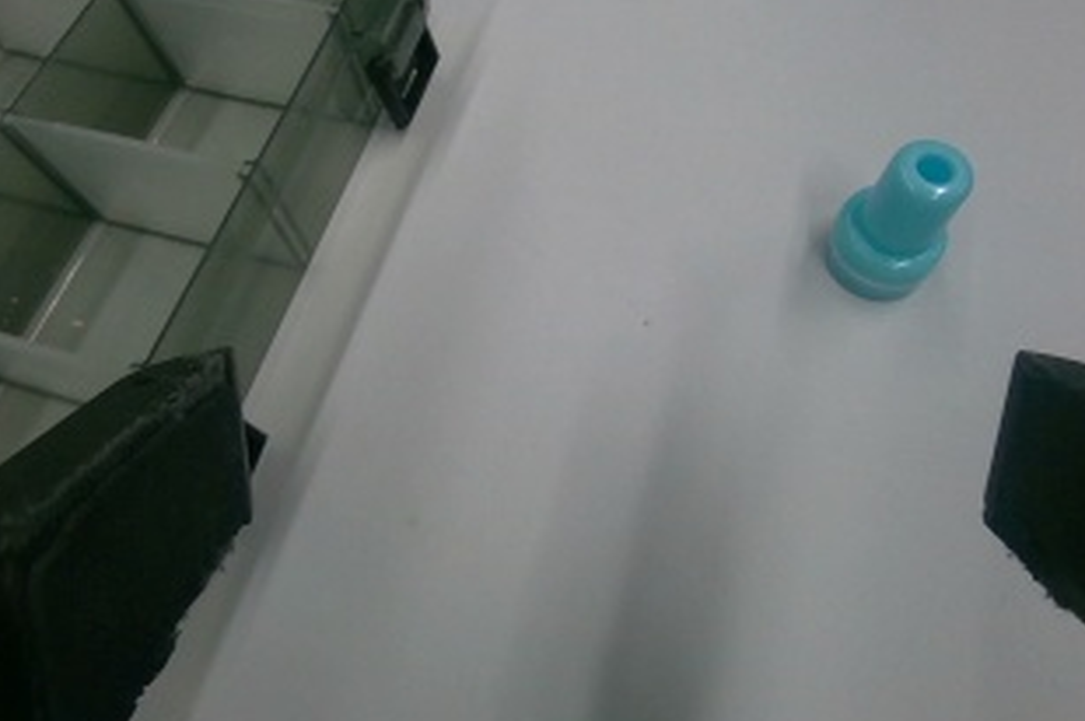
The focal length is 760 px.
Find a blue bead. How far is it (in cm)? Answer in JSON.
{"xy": [887, 243], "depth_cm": 17.7}
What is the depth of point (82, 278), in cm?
19.9
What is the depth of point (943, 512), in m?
0.170
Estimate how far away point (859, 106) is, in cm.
21.9
